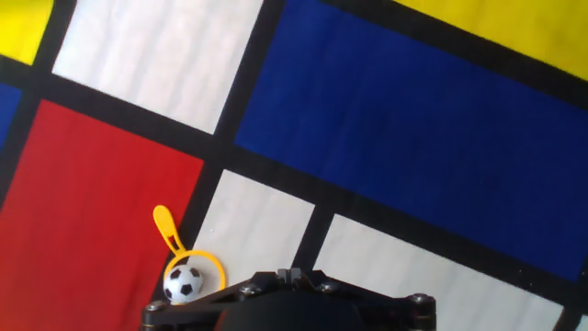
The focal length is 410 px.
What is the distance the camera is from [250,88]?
405 mm

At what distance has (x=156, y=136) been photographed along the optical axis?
0.41 m

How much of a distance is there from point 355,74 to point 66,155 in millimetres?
293

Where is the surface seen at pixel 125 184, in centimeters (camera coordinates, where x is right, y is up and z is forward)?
(-16.8, -2.2, 40.9)

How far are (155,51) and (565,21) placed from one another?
398mm

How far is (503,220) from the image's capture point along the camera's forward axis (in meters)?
0.41

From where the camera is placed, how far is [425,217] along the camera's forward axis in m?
0.41

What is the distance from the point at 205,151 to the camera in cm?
40.8

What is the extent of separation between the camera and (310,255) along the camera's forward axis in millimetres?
410

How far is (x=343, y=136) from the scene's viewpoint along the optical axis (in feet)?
1.33

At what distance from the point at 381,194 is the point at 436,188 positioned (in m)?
0.05

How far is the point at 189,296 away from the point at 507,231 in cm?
31.1

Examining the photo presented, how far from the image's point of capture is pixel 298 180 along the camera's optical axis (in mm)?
408

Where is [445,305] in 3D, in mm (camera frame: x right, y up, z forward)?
(146, -142, 411)

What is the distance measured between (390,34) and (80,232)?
1.180 ft

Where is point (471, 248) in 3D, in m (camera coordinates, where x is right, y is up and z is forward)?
(0.172, -0.085, 0.409)

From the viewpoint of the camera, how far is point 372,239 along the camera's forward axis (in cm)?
40.9

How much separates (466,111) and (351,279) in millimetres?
198
